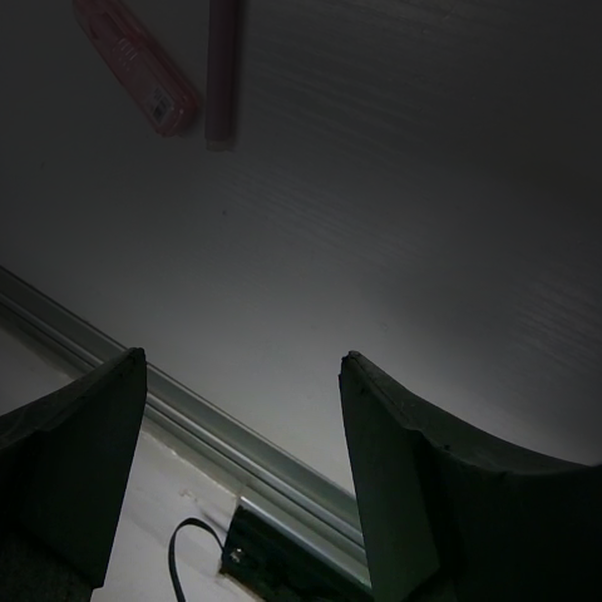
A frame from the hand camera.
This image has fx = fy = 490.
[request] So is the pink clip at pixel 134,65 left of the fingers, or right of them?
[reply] left
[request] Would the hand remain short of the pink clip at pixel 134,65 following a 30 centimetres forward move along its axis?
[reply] nope
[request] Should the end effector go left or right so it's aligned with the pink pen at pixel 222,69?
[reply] left
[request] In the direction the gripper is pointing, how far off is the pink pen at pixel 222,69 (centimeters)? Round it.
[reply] 14 centimetres
